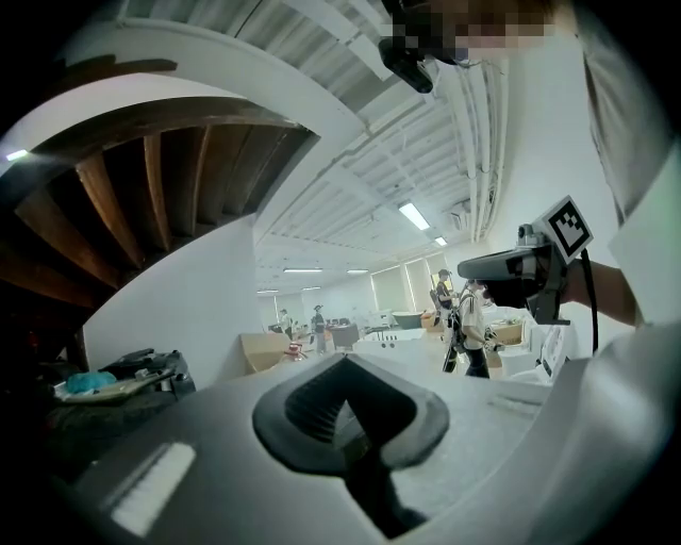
Seen from the camera, which is farther off, the spot at (314, 143) or the spot at (206, 215)? Answer in a sentence.
When the spot at (314, 143) and the spot at (206, 215) are compared by camera distance, the farther is the spot at (206, 215).
How much larger is the depth of the spot at (243, 170) than that of the spot at (265, 146)? A rough figure will do. Answer in a sentence.
In this image, the spot at (243, 170) is behind the spot at (265, 146) by roughly 13 cm.
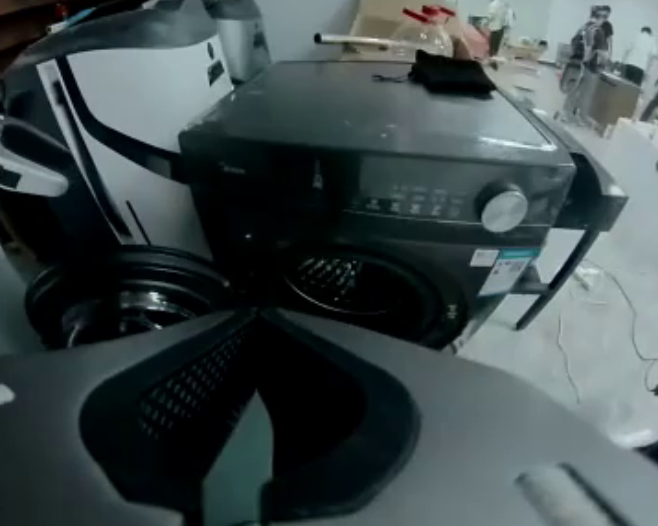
Seen from the camera, which is farther off, the spot at (480, 96) or the spot at (272, 313)? Answer in a sentence.
When the spot at (480, 96) and the spot at (272, 313) are compared by camera distance, the farther is the spot at (480, 96).
How much larger is the depth of the spot at (306, 291) than that of the spot at (405, 162)? A rough figure will do. Answer in a sentence.
In this image, the spot at (306, 291) is behind the spot at (405, 162) by roughly 47 cm.
